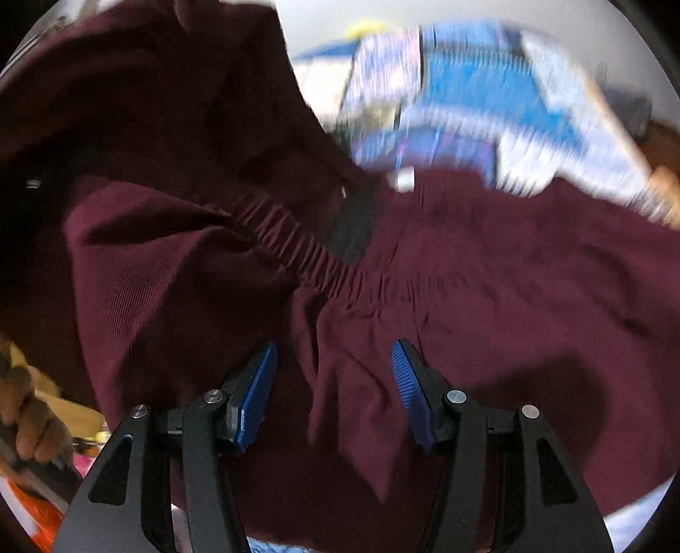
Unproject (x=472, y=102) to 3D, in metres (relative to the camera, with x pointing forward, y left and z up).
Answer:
(0.273, -0.203, 0.260)

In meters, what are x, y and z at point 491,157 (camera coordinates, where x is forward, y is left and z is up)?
(0.213, -0.166, 0.130)

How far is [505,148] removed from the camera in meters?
0.211

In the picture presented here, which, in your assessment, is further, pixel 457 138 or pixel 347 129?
pixel 347 129

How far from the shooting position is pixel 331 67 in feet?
1.454

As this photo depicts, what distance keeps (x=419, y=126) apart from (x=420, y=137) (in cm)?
1.9

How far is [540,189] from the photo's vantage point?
18.8cm

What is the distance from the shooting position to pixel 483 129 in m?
0.223

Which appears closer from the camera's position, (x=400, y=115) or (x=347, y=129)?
(x=400, y=115)

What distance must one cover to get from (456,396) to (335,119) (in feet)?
1.450

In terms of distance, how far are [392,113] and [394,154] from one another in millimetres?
84

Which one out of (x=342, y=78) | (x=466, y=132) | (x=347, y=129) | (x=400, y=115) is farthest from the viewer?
(x=342, y=78)

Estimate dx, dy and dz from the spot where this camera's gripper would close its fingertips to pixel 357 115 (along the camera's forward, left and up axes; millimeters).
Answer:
(215, -38, 293)

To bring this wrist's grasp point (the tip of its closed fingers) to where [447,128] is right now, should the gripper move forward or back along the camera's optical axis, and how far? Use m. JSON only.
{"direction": "forward", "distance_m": 0.106}

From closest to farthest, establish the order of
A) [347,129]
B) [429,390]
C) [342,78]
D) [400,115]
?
[429,390], [400,115], [347,129], [342,78]

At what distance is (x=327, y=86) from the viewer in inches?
17.29

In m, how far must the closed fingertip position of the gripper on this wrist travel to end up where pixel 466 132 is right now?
0.269

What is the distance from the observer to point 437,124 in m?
0.240

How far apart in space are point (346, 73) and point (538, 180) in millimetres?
462

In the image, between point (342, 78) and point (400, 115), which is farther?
point (342, 78)

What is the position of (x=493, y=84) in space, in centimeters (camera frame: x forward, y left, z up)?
(28.4, -27.3, 33.5)

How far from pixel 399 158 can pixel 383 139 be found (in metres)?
0.039

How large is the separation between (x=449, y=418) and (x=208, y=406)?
0.074 metres

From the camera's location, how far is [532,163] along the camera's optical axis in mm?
197

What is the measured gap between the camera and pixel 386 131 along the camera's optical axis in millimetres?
265

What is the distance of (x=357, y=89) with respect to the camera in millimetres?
418
